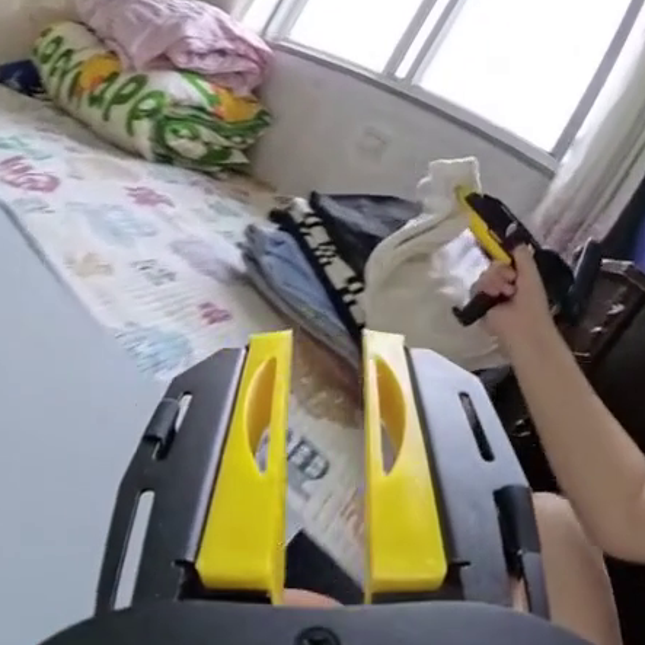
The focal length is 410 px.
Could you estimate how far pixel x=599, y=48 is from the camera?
Roughly 1.60m from the viewpoint.

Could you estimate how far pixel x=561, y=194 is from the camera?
Roughly 1.46m from the viewpoint.

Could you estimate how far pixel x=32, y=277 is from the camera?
Roughly 0.58m from the viewpoint.

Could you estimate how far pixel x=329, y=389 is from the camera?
Roughly 0.78m from the viewpoint.

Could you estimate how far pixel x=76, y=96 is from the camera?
Roughly 1.63m from the viewpoint.

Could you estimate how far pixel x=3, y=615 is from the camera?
Roughly 0.21m from the viewpoint.

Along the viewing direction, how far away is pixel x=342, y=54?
Maybe 2.26m.

